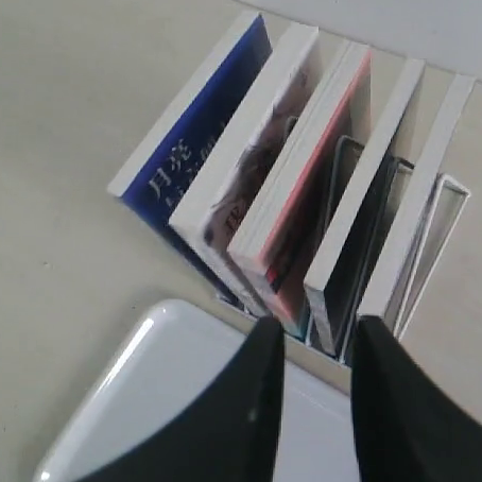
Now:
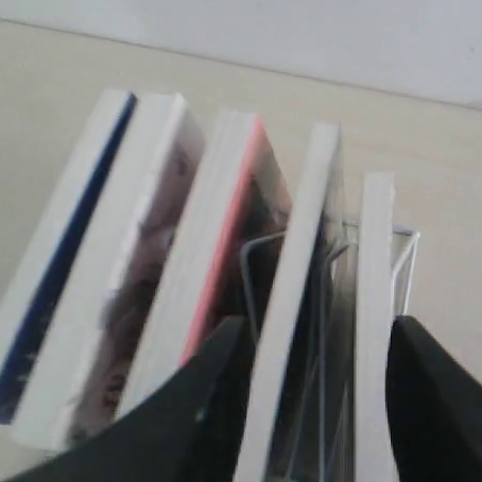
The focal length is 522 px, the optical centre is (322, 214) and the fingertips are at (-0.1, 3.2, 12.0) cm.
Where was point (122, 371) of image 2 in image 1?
[240, 206]
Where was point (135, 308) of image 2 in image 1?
[256, 167]
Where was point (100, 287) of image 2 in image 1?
[244, 139]
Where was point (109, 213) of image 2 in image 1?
[259, 92]
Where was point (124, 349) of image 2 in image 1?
[244, 192]
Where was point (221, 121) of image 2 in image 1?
[343, 46]
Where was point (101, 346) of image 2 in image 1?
[235, 180]
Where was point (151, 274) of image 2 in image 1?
[272, 147]
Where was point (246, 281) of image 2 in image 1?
[335, 165]
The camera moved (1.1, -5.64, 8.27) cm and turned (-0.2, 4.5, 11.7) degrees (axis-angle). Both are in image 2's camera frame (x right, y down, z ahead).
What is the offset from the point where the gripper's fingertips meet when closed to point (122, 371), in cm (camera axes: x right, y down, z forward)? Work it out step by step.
In image 1: (240, 206)
Lens distortion: small
With the camera's turn undone = (240, 206) rotated by (0.2, -4.5, -11.7) degrees = (198, 225)
Parallax in y = 225 - 371 = -146 px
Pixels from centre = 225 - 214 = 11 px
Depth = (focal length · move down - pixels from centre · move ahead) / parallax = (522 · (-5.64) - 11 · 8.27) / (-146) = (-2944.08 - 90.97) / (-146) = -3035.05 / (-146) = 20.8 cm
Right of the camera = (x - centre x) · depth / focal length = (122 - 322) · 20.8 / 522 = -8.0 cm
Down from the camera = (y - centre y) · depth / focal length = (371 - 214) · 20.8 / 522 = 6.3 cm
Offset = (right, down, depth) - fingertips = (-8.0, 6.3, 20.8) - (-0.1, 3.2, 12.0) = (-7.9, 3.1, 8.8) cm
Between the fingers? no
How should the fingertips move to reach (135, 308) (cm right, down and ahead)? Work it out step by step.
In image 1: (256, 167)
Lens distortion: small
With the camera's turn undone = (256, 167) rotated by (0.2, -4.5, -11.7) degrees = (206, 183)
Parallax in y = 183 - 308 = -125 px
Pixels from centre = 183 - 214 = -31 px
Depth = (focal length · move down - pixels from centre · move ahead) / parallax = (522 · (-5.64) - (-31) · 8.27) / (-125) = (-2944.08 - (-256.37)) / (-125) = -2687.71 / (-125) = 21.5 cm
Right of the camera = (x - centre x) · depth / focal length = (135 - 322) · 21.5 / 522 = -7.7 cm
Down from the camera = (y - centre y) · depth / focal length = (308 - 214) · 21.5 / 522 = 3.9 cm
Offset = (right, down, depth) - fingertips = (-7.7, 3.9, 21.5) - (-0.1, 3.2, 12.0) = (-7.6, 0.7, 9.5) cm
Between the fingers? no
